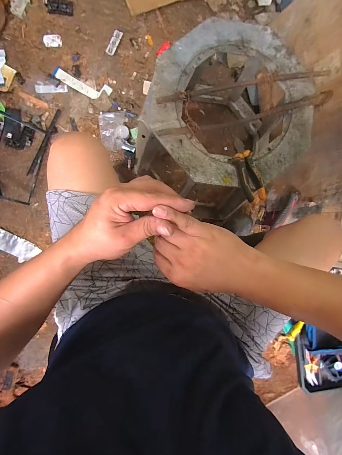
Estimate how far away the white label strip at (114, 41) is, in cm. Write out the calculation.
Endpoints: (119, 30), (108, 55)
Real size ≈ 10.2 cm
Apparent size = sqrt((119 - 108)^2 + (55 - 30)^2) = 27 px
Focal length ≈ 230 px
Distance = focal length * real size / apparent size = 230 * 10.2 / 27 = 86.9 cm
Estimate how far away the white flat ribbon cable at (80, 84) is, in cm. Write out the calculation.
Endpoints: (53, 75), (109, 95)
Real size ≈ 21.9 cm
Apparent size = sqrt((109 - 53)^2 + (95 - 75)^2) = 59 px
Distance = focal length * real size / apparent size = 230 * 21.9 / 59 = 85.4 cm
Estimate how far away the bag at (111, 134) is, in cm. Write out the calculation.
Endpoints: (114, 112), (114, 152)
Real size ≈ 14.9 cm
Apparent size = 152 - 112 = 40 px
Distance = focal length * real size / apparent size = 230 * 14.9 / 40 = 85.7 cm
